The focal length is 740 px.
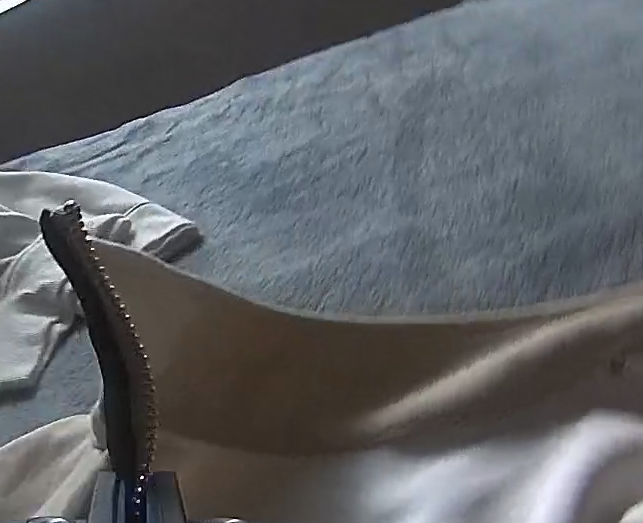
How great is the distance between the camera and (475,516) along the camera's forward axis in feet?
0.751

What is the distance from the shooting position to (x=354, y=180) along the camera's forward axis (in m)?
0.473

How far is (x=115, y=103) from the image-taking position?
1.393 m

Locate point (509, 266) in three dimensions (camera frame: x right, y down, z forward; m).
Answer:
(0.089, 0.001, 0.344)

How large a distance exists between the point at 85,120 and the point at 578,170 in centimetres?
119.7

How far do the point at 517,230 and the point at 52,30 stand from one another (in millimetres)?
1225

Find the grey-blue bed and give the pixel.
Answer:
(542, 105)

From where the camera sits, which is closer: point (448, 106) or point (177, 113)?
point (448, 106)

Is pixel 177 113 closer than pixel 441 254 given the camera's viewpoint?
No

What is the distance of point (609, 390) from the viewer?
0.813ft

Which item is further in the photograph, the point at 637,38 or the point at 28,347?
the point at 637,38

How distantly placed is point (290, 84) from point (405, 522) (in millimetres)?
507

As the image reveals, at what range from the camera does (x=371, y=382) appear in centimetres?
28.6

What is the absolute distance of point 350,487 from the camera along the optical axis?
25.8 cm

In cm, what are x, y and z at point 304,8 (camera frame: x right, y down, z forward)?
(-1.6, -46.9, 133.5)

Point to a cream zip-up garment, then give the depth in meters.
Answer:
(592, 425), 0.239 meters

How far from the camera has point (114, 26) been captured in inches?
52.61

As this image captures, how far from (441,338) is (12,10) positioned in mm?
1317

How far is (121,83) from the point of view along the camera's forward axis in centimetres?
138.0
